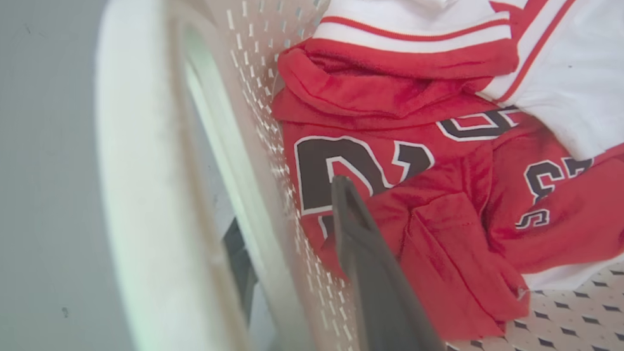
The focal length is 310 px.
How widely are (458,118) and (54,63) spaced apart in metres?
0.554

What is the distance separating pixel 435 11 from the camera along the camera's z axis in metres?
0.200

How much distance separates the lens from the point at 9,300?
16.73 inches

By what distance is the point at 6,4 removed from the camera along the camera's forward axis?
450 millimetres

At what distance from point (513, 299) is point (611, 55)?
17.7 centimetres

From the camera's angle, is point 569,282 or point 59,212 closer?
point 569,282

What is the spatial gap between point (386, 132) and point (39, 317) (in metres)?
0.530

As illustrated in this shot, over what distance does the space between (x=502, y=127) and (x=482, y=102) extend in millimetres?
23

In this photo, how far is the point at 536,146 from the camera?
0.211m

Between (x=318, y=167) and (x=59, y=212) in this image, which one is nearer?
(x=318, y=167)

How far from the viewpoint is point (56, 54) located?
0.447 meters

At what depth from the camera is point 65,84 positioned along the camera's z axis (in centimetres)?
44.6

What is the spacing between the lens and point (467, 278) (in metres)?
0.207

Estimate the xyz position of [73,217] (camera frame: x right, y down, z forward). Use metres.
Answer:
(-0.337, 0.059, 0.432)

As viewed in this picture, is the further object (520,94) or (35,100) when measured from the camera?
(35,100)

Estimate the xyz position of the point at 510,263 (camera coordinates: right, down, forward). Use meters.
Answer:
(0.137, 0.060, 0.214)

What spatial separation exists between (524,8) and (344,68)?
12.6 cm

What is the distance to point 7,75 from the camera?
447mm

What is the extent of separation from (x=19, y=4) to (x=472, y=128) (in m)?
0.655

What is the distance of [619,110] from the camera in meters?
0.202

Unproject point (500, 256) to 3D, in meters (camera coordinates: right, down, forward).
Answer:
(0.129, 0.055, 0.213)
